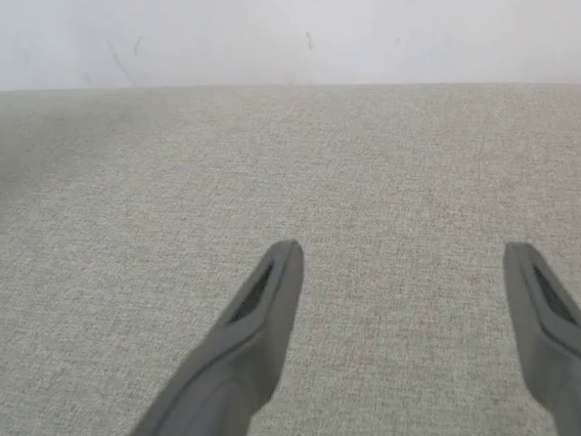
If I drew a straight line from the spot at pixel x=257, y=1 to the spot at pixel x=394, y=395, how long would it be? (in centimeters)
~51.8 centimetres
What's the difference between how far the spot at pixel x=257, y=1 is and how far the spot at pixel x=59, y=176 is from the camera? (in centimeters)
~23.0 centimetres
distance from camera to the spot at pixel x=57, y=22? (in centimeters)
~70.6 centimetres
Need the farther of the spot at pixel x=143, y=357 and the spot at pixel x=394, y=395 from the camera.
the spot at pixel x=143, y=357
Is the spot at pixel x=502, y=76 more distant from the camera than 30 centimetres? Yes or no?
yes
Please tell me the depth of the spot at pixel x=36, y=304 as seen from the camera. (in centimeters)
~26.3 centimetres
